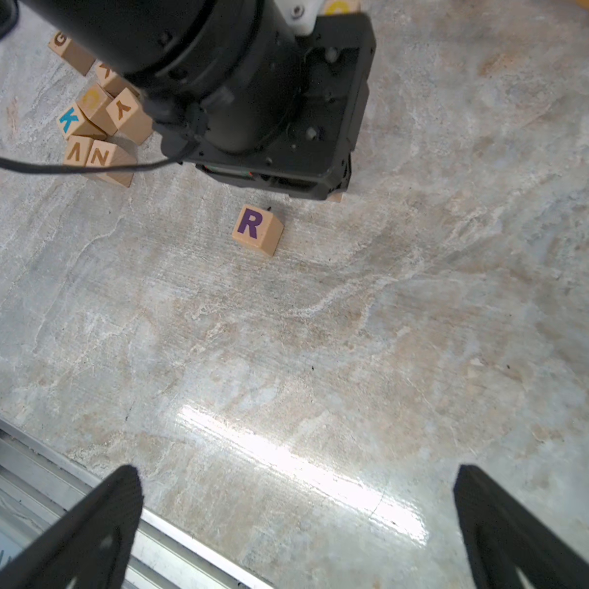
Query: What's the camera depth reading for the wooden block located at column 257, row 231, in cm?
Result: 26.9 cm.
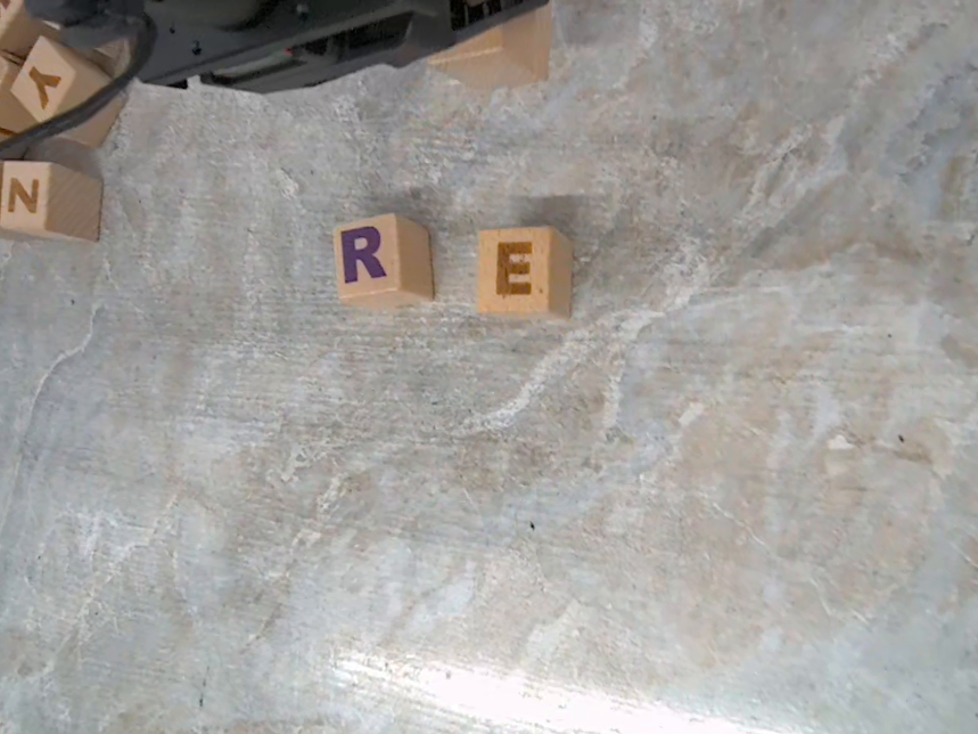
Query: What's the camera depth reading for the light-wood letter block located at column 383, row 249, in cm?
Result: 30.3 cm.
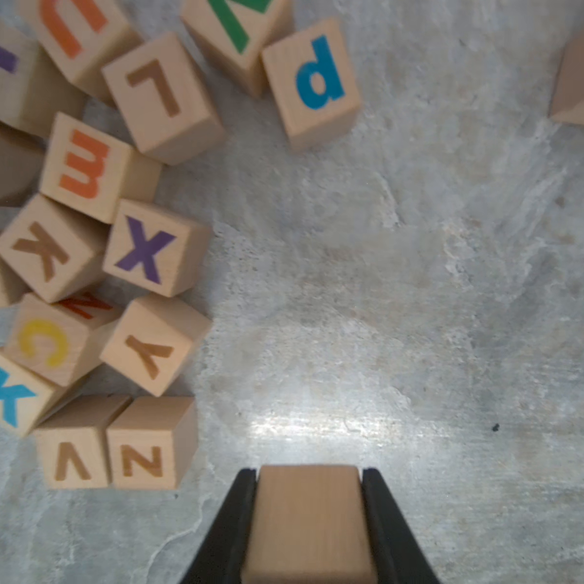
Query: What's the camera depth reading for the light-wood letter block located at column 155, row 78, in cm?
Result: 11.7 cm.
